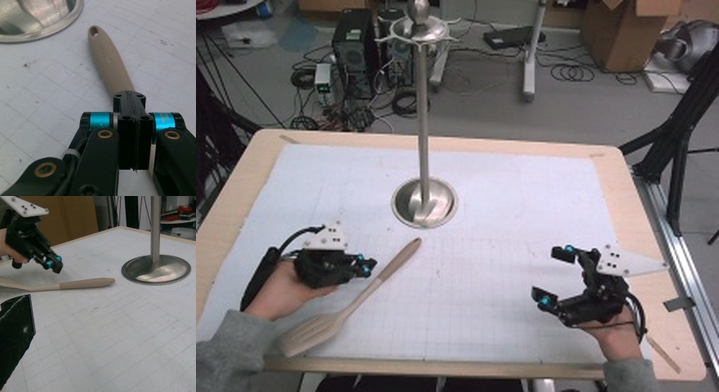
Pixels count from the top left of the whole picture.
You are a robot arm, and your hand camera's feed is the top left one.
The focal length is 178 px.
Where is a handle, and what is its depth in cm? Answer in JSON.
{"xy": [110, 68], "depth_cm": 15.8}
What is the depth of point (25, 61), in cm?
17.2
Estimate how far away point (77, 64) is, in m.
0.175
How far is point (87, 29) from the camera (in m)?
0.202
